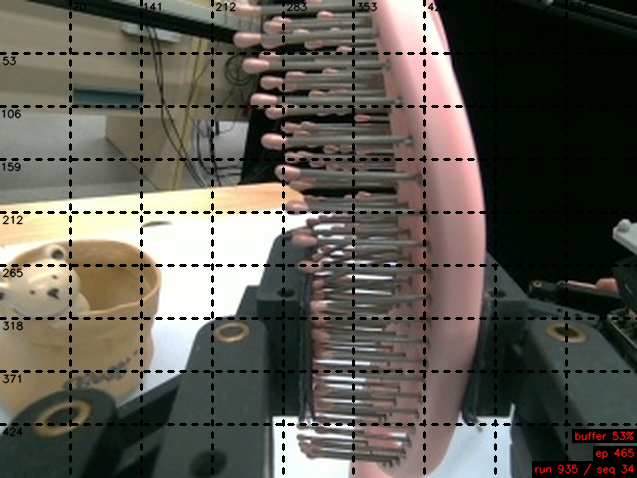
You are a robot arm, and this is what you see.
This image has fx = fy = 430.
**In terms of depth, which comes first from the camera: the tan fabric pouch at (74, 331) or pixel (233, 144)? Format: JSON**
{"value": "tan fabric pouch at (74, 331)"}

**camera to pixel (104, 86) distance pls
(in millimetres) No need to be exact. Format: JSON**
{"value_mm": 1329}

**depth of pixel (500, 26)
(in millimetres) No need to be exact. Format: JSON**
{"value_mm": 1067}

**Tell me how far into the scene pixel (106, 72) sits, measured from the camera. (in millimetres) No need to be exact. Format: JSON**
{"value_mm": 1307}

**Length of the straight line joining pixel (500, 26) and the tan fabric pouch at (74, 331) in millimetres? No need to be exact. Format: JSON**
{"value_mm": 1183}

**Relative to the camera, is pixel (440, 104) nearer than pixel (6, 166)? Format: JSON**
{"value": true}

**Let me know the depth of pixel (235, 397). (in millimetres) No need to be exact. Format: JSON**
{"value_mm": 58}

